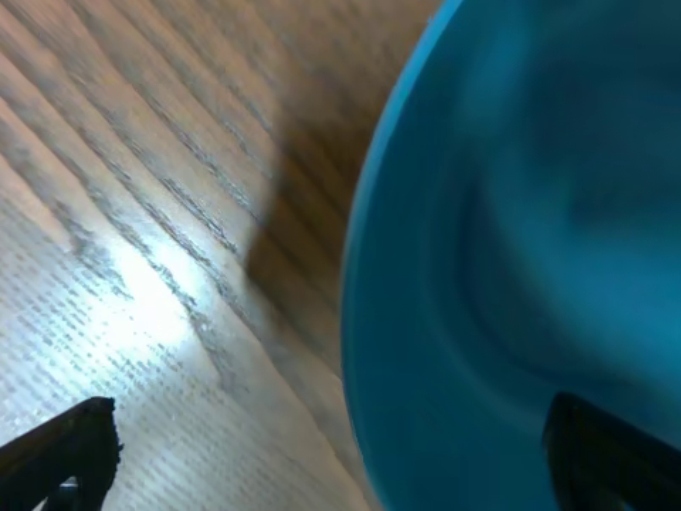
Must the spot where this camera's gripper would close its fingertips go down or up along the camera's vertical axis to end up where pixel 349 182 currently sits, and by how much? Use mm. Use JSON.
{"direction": "up", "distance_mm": 55}

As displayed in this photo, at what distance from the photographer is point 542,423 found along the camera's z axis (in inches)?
5.80

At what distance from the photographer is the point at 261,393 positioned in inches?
5.91

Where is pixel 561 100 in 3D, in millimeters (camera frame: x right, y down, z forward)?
(61, -43, 130)

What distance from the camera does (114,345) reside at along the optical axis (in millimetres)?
144

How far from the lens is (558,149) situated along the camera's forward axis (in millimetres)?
134

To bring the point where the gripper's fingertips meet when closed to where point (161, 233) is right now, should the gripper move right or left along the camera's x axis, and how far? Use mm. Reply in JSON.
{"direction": "left", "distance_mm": 49}

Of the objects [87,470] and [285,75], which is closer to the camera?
[87,470]

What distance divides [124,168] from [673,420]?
0.191m

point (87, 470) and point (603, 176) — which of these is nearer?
point (87, 470)

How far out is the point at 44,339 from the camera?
0.143 meters

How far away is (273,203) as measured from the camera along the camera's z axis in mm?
136

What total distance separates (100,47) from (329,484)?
0.509ft

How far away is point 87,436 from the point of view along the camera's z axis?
82 mm

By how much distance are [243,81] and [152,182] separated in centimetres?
3.9

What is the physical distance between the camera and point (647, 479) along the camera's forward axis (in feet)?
0.220

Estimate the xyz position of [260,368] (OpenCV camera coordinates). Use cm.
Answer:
(-2.6, 3.6, 14.8)

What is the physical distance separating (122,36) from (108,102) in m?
0.018

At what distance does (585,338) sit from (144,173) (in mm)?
145

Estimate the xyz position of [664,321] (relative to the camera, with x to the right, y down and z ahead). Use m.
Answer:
(0.102, 0.021, 0.148)

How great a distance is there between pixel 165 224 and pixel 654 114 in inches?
5.67

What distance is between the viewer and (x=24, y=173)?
0.131 m

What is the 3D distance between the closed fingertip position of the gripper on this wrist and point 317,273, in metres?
0.054

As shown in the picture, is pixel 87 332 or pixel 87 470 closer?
pixel 87 470

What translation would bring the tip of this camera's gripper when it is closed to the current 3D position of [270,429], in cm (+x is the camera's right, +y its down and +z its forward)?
(-1.9, 2.4, 5.8)
